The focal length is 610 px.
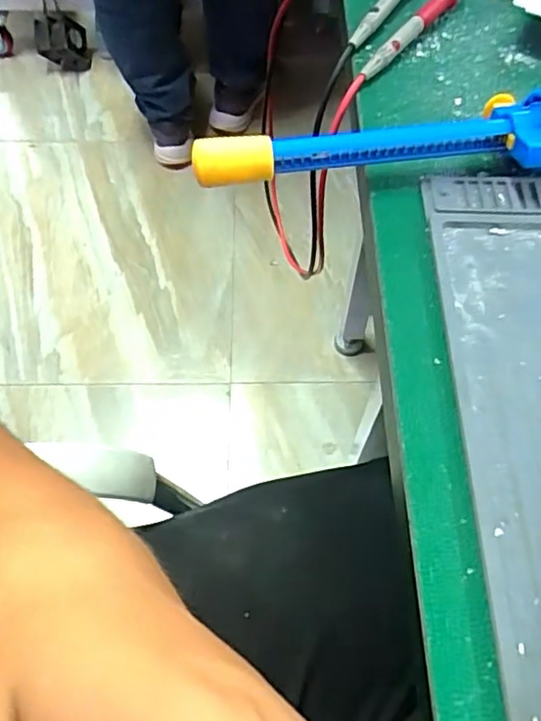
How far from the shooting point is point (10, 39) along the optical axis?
4.899 ft

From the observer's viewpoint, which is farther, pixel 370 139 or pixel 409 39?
pixel 409 39

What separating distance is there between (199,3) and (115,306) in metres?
0.777

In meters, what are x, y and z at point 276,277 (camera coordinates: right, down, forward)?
(0.012, -0.167, 1.203)

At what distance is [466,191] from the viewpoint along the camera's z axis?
0.272 meters

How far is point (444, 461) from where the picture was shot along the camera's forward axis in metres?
0.211

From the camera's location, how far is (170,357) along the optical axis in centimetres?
111.3

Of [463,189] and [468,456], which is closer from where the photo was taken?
[468,456]

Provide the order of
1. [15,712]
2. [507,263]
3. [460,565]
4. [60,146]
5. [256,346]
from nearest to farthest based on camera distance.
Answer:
[15,712] → [460,565] → [507,263] → [256,346] → [60,146]

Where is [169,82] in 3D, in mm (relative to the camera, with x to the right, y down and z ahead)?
(-207, -570, 1228)

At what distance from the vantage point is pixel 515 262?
0.829 feet

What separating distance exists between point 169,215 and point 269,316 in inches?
14.89

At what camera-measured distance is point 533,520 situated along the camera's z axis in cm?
20.0

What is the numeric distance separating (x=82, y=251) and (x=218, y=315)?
0.335m

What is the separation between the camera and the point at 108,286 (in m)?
1.177

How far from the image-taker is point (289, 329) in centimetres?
112.2

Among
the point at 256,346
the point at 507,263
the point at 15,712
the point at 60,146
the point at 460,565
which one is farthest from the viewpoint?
the point at 60,146

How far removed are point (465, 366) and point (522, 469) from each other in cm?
4.2

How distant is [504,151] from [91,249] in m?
1.073

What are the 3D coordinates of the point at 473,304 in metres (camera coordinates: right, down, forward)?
(0.081, -0.023, 0.242)

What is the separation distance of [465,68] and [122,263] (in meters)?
0.977

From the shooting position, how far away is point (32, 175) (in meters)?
1.337
